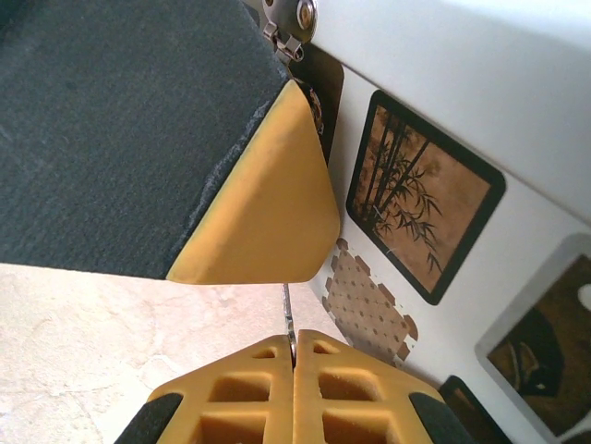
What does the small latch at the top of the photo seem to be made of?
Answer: It seems to be made of shiny, silvery metal.
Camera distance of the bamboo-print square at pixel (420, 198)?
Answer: 0.059 m
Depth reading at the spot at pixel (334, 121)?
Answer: 0.075 m
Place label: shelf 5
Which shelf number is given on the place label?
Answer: Shelf 5
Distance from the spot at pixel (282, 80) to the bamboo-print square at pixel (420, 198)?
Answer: 0.029 m
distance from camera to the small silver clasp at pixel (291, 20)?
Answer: 0.075 m
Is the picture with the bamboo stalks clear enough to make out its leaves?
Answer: Yes, the leaves are visible
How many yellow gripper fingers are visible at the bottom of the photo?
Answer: Two
